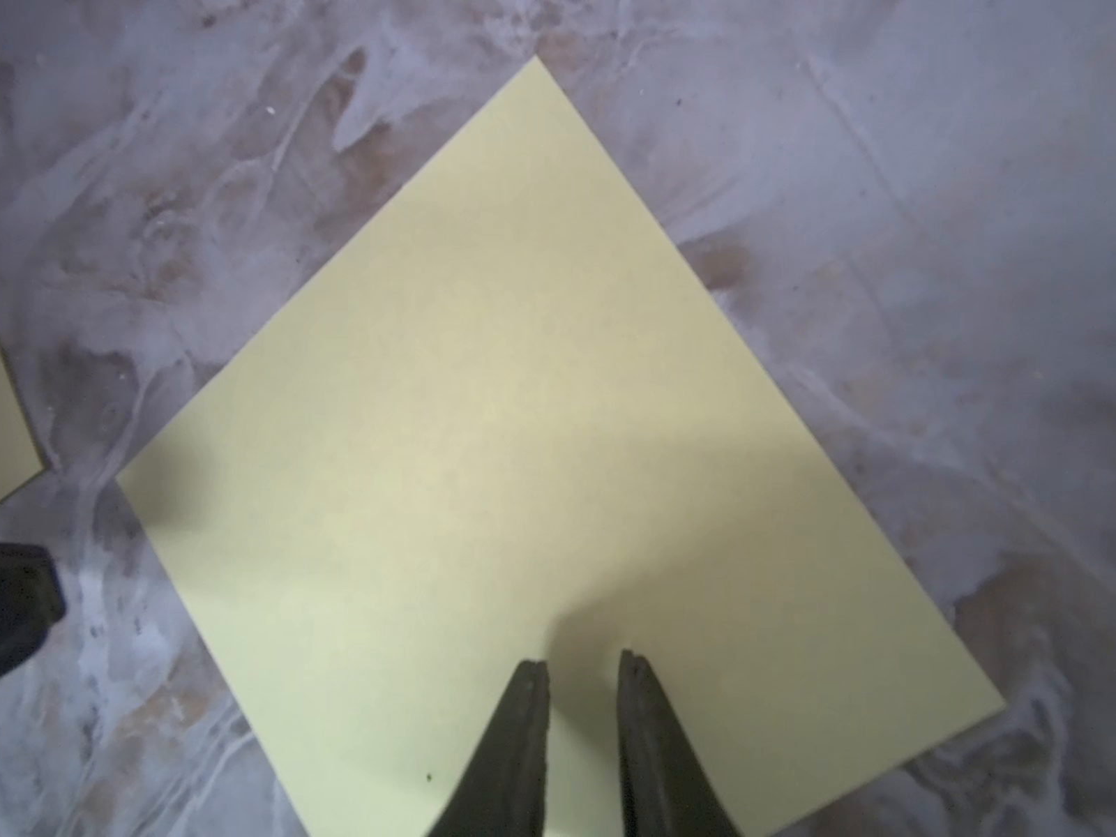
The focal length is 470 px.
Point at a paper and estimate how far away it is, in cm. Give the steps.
Pixel: (498, 460)
Edge pixels: (263, 746), (770, 381)
Size in the image = sqrt((770 - 263)^2 + (746 - 381)^2) = 625 px
True size: about 14.4 cm
Distance from the camera = focal length * true size / size in the image = 470 * 14.4 / 625 = 10.8 cm
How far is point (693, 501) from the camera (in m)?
0.093
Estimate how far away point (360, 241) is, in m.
0.107
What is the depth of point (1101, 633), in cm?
8.0
